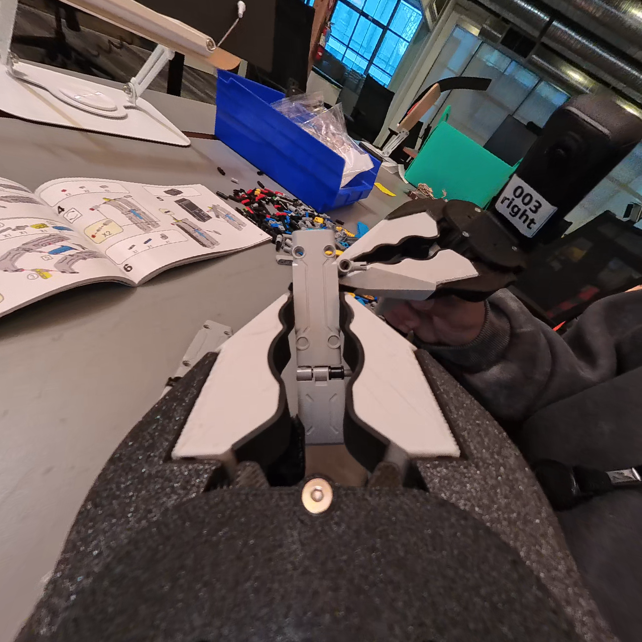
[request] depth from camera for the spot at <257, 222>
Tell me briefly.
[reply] Maybe 373 millimeters.
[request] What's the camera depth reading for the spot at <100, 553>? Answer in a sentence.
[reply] It's about 47 millimeters away.
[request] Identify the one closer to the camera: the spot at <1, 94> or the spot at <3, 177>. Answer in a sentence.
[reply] The spot at <3, 177> is closer.
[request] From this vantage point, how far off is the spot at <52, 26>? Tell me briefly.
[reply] 2148 millimeters from the camera.
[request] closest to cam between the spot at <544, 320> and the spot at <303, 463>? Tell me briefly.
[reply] Looks like the spot at <303, 463>.
